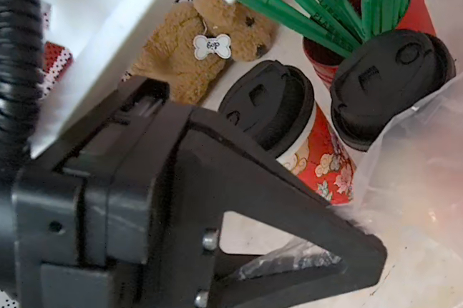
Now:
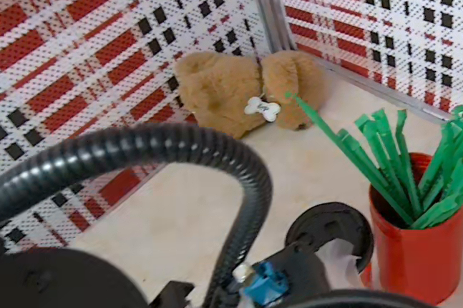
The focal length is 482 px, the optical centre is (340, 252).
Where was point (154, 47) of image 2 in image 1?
hidden
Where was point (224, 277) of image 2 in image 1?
moved
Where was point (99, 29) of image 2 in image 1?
hidden
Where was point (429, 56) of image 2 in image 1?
out of view
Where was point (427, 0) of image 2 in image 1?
out of view
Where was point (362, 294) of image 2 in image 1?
moved
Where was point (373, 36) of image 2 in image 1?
out of view
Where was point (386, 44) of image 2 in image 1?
out of view
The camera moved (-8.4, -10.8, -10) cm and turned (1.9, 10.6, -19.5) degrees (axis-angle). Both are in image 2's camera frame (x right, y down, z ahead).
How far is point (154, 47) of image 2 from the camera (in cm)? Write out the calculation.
In image 1: hidden, so can't triangulate
Depth ≈ 78.1 cm
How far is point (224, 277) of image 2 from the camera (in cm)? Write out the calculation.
In image 1: it moved, so can't triangulate
Depth ≈ 19.0 cm
